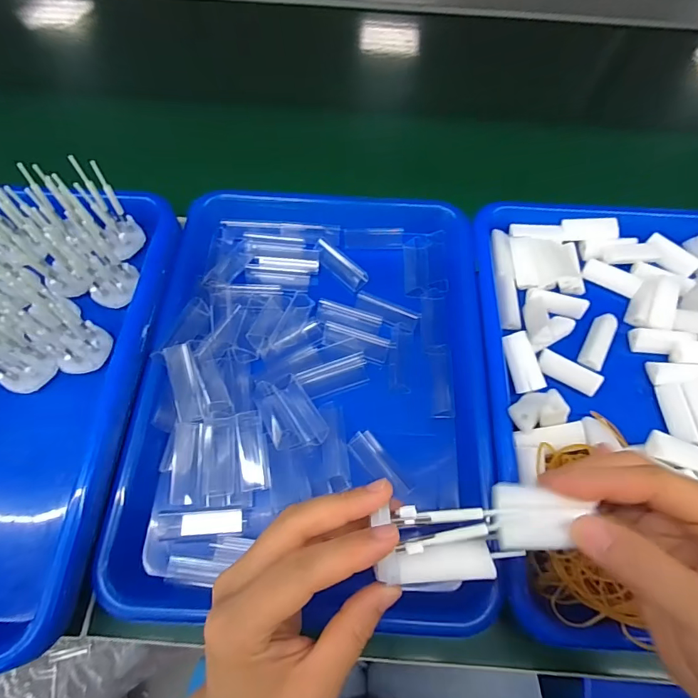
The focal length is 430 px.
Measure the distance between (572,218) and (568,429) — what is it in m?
0.197

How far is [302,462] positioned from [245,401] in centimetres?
6.5

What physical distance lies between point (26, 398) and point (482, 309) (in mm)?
345

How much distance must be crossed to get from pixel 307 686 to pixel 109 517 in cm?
16.3

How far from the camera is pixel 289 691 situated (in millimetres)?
182

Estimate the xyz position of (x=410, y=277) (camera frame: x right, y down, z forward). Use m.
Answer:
(0.054, -0.063, 0.374)

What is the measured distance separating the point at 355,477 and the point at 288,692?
0.137m

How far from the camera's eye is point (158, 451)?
0.305 metres

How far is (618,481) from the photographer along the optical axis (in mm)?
194

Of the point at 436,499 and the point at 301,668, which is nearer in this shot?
the point at 301,668

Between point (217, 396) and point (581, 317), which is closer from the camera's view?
point (217, 396)

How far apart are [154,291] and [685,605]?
357 millimetres

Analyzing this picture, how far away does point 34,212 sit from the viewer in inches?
12.88

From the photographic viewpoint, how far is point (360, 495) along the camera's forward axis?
20.7cm

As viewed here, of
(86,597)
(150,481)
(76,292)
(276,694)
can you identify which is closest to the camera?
(276,694)

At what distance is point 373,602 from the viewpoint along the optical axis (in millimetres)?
202

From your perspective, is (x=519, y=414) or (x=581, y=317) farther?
(x=581, y=317)

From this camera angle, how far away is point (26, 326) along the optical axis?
30.2cm

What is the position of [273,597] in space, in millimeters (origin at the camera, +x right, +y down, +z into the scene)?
(-32, 104, 180)

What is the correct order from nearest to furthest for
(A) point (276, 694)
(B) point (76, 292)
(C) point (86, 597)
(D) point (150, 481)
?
1. (A) point (276, 694)
2. (C) point (86, 597)
3. (D) point (150, 481)
4. (B) point (76, 292)

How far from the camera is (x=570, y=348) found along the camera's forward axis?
0.347 m

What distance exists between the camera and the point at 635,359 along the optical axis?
0.343 meters

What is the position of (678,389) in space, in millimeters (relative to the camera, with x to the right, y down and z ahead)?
(246, 30, 320)
